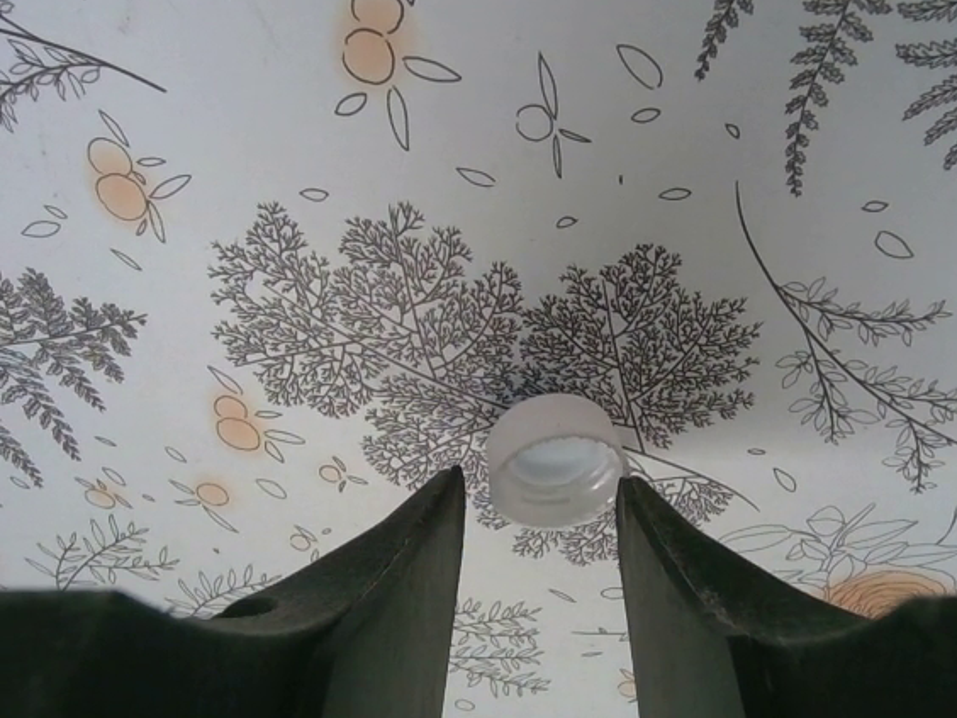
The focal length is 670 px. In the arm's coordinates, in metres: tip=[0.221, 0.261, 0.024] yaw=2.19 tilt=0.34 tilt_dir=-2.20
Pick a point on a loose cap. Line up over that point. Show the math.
Loose cap: at (555, 457)
Spot straight below the gripper: (541, 469)
Gap right in the image ≈ 0.003 m
Gap up in the image ≈ 0.001 m
Image right, in the arm's axes = (cos(yaw), sin(yaw)) = (cos(2.19), sin(2.19)) = (-0.580, 0.814)
Image up, in the arm's axes = (-sin(yaw), cos(yaw)) = (-0.814, -0.580)
Move = gap right * image right + gap up * image up = 0.003 * (-0.580, 0.814) + 0.001 * (-0.814, -0.580) = (-0.003, 0.002) m
Target = tip + move = (0.221, 0.261) + (-0.003, 0.002) = (0.218, 0.263) m
Length of the move = sqrt((-0.003)^2 + 0.002^2) = 0.004 m
Lined up already (within 0.02 m)? 0.004 < 0.02, so yes
